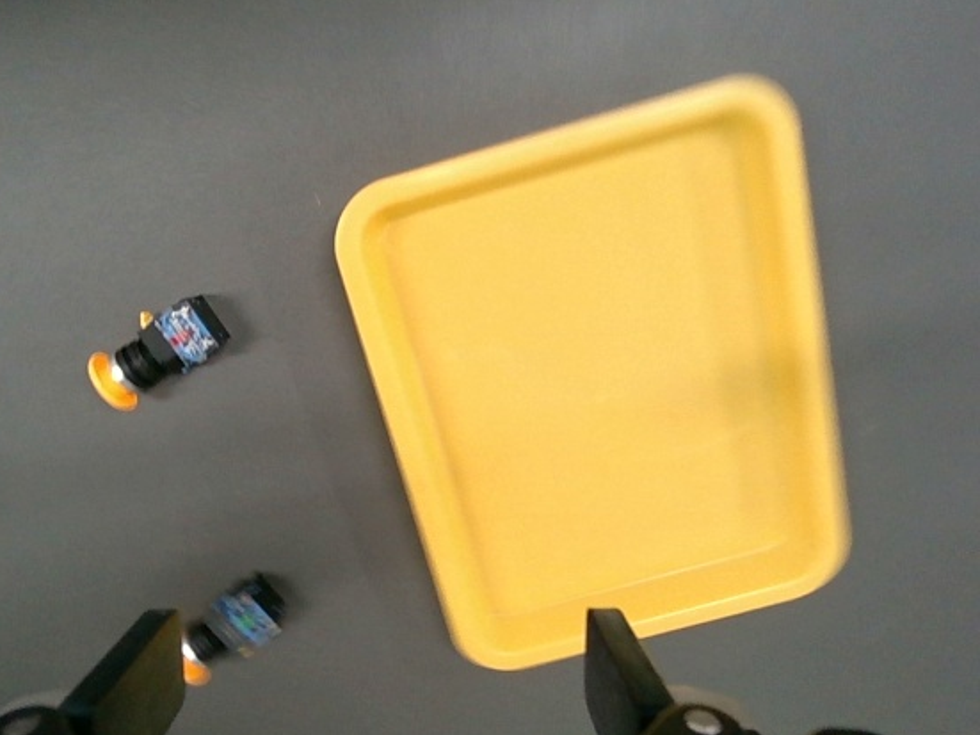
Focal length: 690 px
Prompt: Measure the width of the yellow tray at <586, 303> from the image. In inches, please. Leave out the unit.
Response: 10.4

